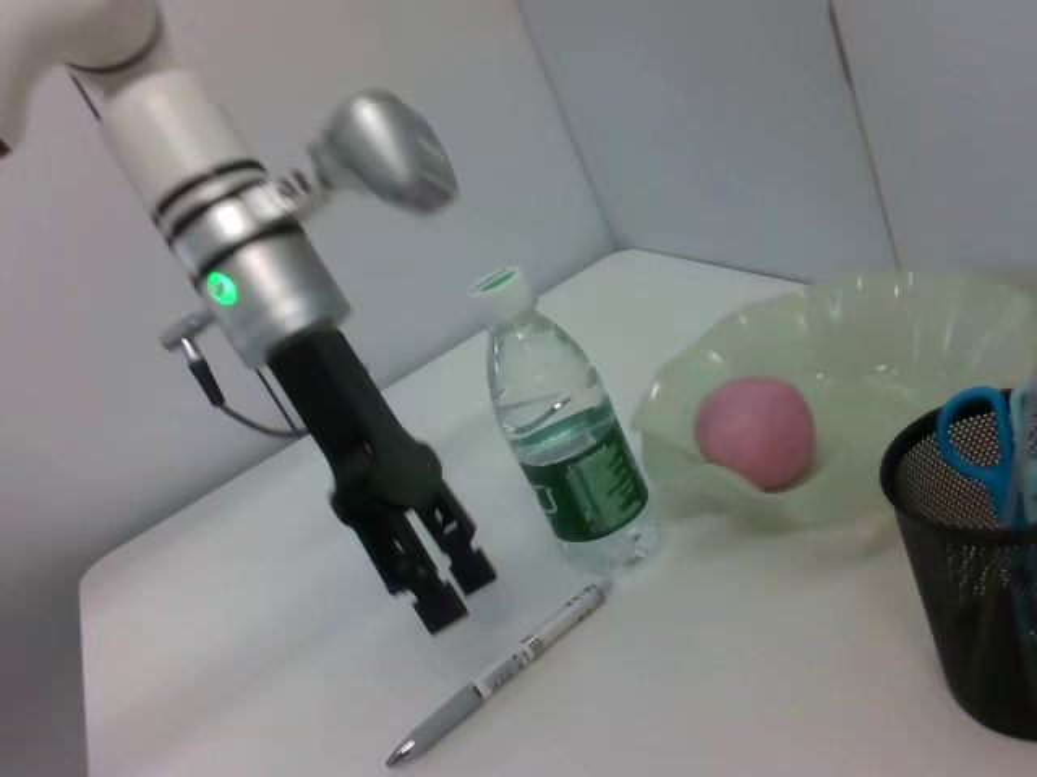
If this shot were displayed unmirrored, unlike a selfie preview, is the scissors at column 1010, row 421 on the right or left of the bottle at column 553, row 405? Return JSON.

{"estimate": "right"}

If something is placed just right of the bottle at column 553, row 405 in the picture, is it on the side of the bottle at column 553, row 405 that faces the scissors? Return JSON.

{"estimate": "yes"}

